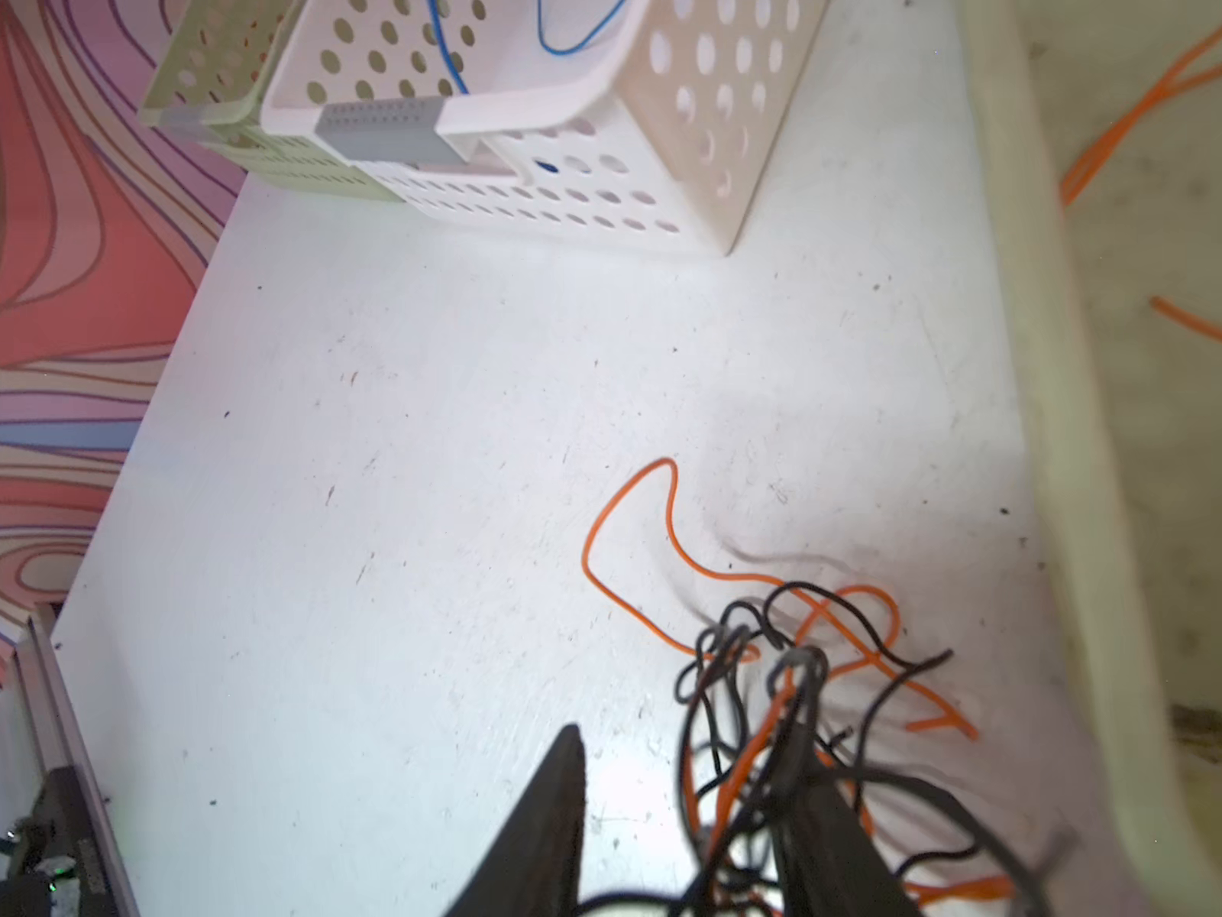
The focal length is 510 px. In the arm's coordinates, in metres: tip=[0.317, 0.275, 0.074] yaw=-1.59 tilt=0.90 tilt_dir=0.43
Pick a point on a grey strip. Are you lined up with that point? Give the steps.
Grey strip: pixel (386, 127)
Where the gripper would land if lowered straight down: (767, 708)
Offset right in the image: about -0.084 m
Offset up in the image: about 0.161 m
Image right, in the arm's axes = (cos(yaw), sin(yaw)) = (cos(-1.59), sin(-1.59)) = (-0.019, -1.000)
Image up, in the arm's axes = (-sin(yaw), cos(yaw)) = (1.000, -0.019)
Move = offset right * image right + offset up * image up = -0.084 * (-0.019, -1.000) + 0.161 * (1.000, -0.019) = (0.163, 0.081) m
New position = tip + move = (0.317, 0.275) + (0.163, 0.081) = (0.480, 0.356) m
Distance to move = sqrt(0.163^2 + 0.081^2) = 0.182 m
Lined up (within 0.02 m)? 0.182 >= 0.02, so no
